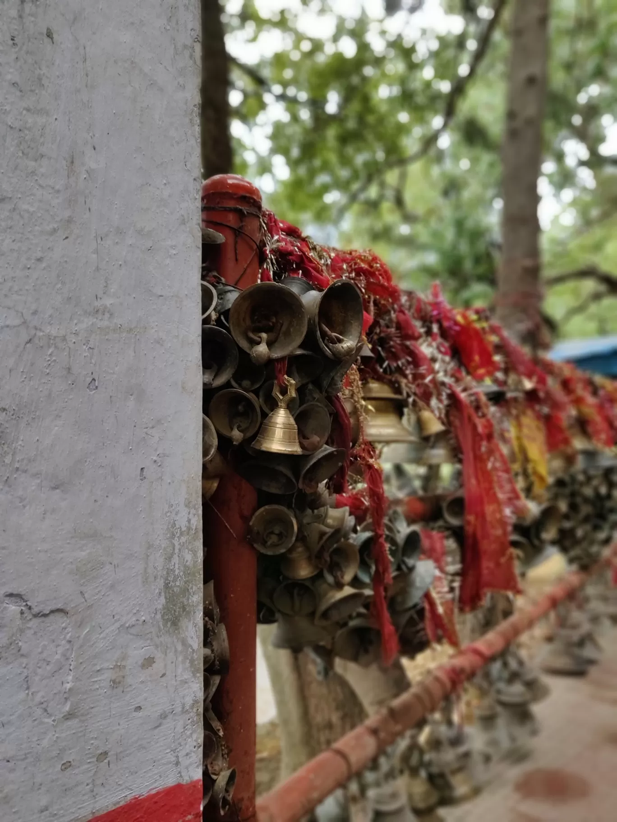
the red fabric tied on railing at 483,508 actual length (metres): 0.334
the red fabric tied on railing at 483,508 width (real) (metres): 0.089
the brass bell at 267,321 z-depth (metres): 0.985
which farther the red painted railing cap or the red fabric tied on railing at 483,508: red fabric tied on railing
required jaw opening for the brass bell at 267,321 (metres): 0.079
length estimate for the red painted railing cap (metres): 0.065
